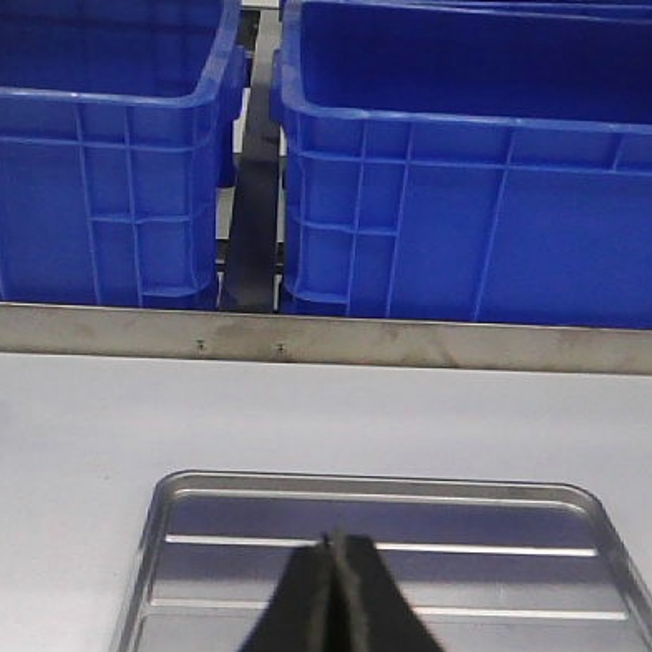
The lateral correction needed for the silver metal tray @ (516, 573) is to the right.
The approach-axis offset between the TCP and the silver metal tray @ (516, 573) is 24.1 cm.
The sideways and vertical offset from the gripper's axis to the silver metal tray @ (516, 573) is 9.1 cm right and 15.6 cm down.
